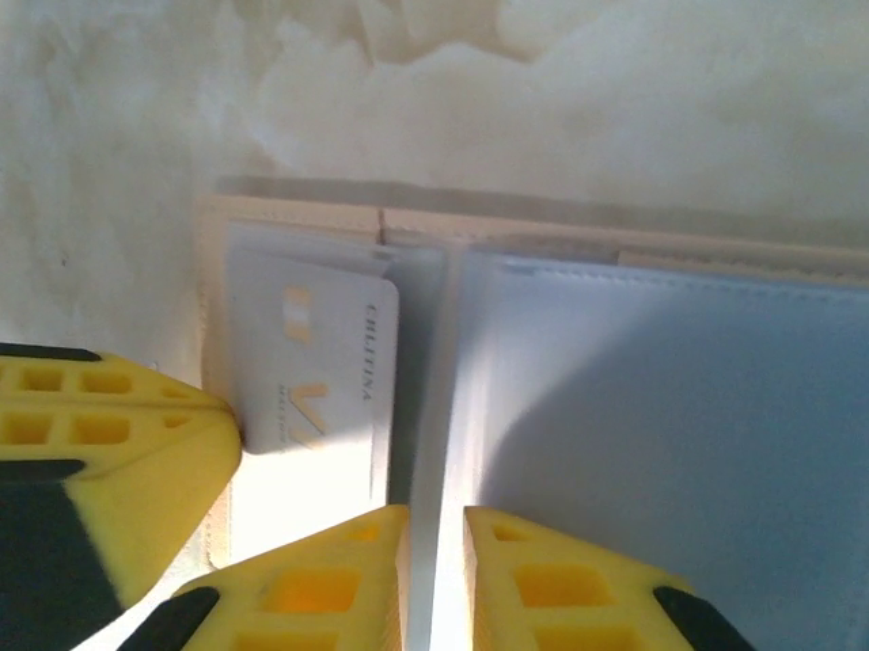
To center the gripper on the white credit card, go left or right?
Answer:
Left
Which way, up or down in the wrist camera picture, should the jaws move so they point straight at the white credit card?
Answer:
Up
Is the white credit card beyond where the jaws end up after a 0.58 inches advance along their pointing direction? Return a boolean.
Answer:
True
